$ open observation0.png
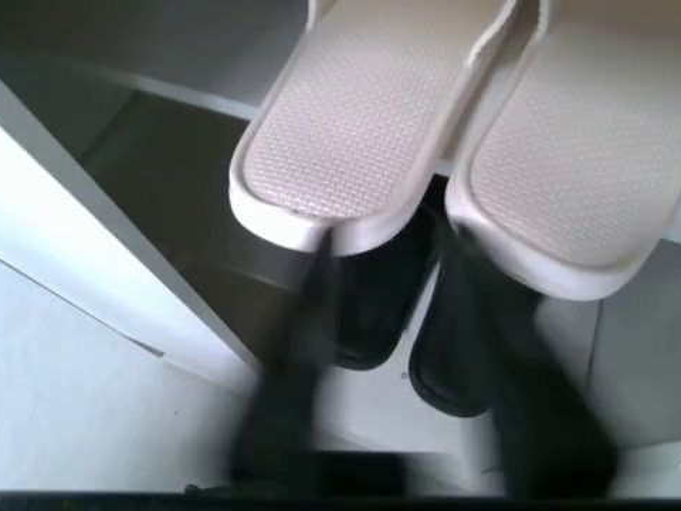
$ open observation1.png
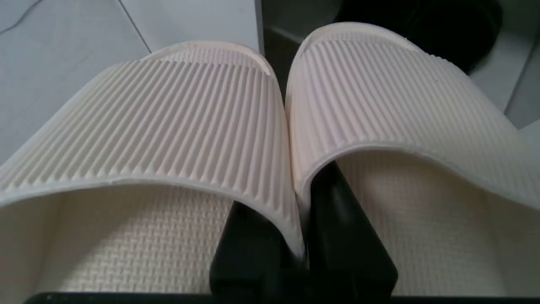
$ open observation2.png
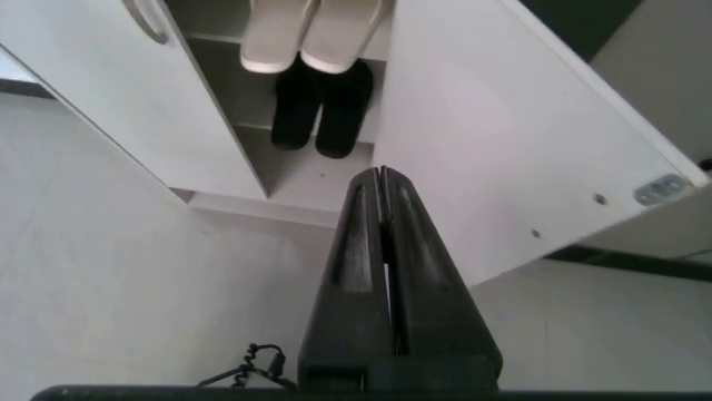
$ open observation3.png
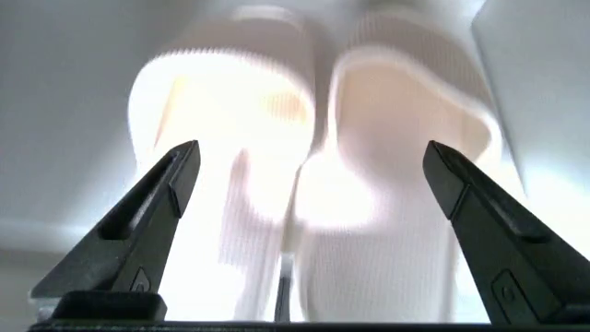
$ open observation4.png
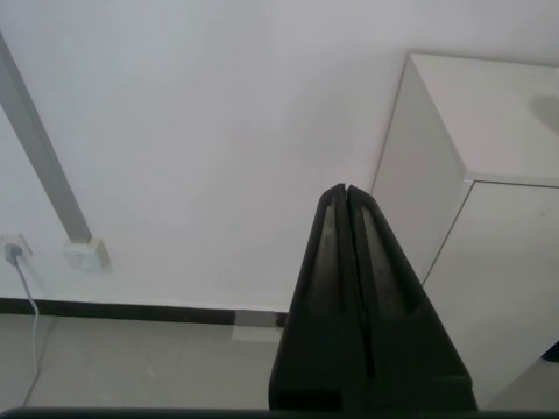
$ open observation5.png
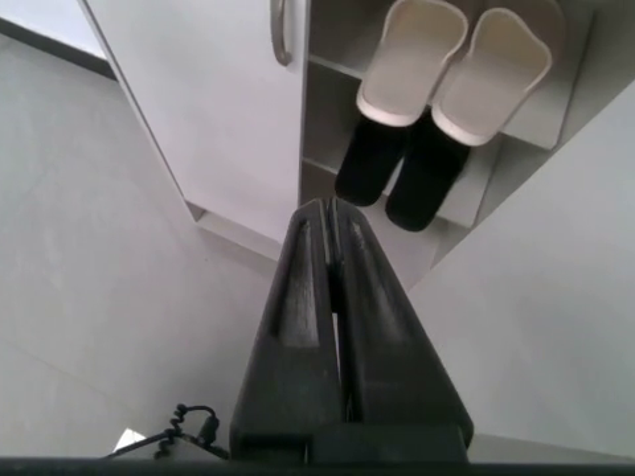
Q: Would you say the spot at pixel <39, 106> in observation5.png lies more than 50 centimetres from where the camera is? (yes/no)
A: Yes
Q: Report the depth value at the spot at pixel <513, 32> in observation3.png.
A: 23.6 centimetres
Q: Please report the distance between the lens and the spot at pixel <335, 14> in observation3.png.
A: 24.8 centimetres
